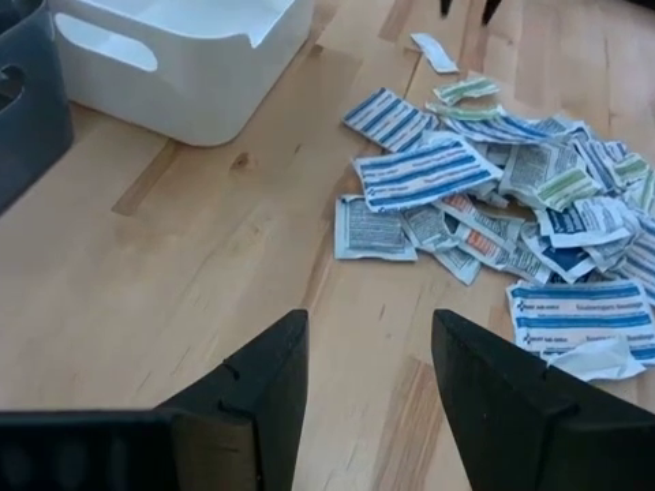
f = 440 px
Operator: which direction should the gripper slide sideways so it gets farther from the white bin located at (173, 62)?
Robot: right
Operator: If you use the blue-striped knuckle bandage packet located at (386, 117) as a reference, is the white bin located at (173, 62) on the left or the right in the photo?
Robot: left
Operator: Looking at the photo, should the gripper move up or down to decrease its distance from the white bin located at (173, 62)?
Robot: up
